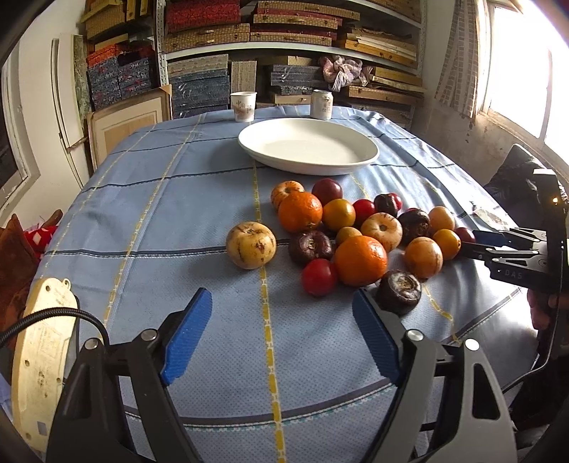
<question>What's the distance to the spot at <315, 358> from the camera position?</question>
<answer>5.4 in.</answer>
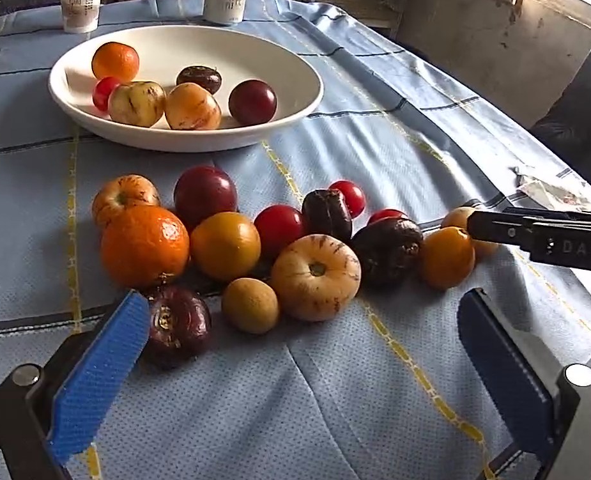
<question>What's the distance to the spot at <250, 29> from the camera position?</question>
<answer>21.2 in.</answer>
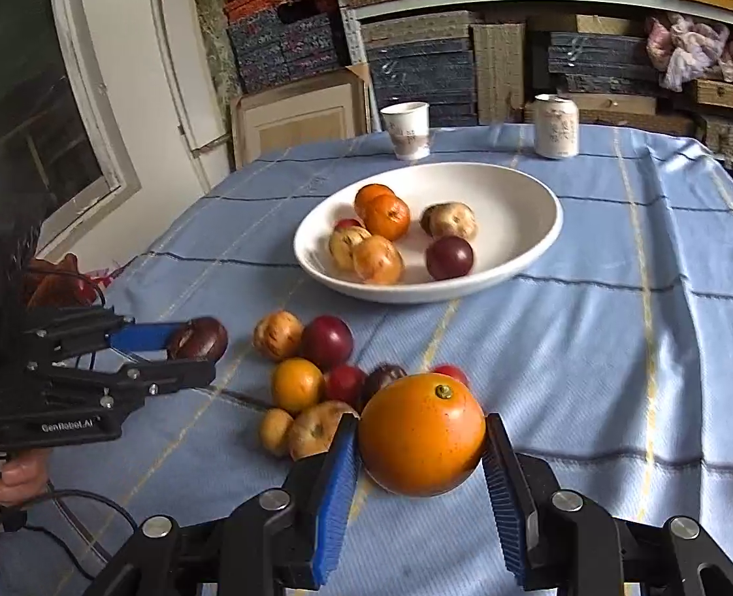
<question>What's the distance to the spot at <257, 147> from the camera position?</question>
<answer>62.2 in.</answer>
